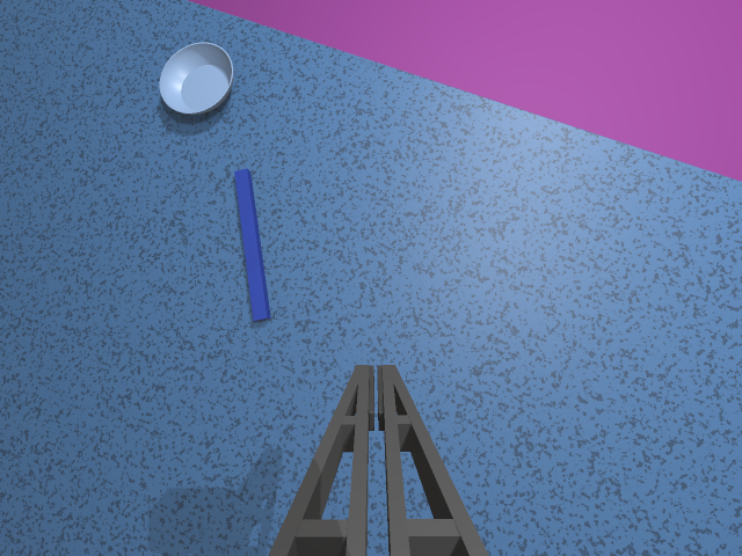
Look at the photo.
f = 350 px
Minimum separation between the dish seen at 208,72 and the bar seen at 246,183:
9.1 cm
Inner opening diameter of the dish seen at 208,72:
10.2 cm
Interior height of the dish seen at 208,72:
2.0 cm
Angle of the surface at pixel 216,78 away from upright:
90°
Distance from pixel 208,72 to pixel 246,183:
18.6 cm
